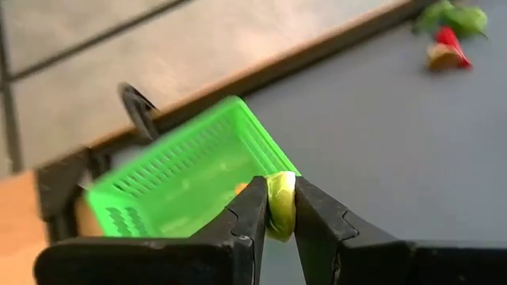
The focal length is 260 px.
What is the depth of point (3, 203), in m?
0.294
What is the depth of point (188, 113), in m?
0.299
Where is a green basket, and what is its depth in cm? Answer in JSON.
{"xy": [162, 196], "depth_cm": 26.4}
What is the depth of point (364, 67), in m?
0.308
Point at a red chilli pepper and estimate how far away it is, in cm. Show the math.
Location: (446, 38)
Endpoints: (439, 30), (471, 64)
Size in pixels = √((471 − 439)² + (64 − 30)²) = 47 px
Actual size ≈ 5.2 cm
Depth = focal length × actual size ÷ size in pixels = 260 × 5.2 ÷ 47 = 28.8 cm
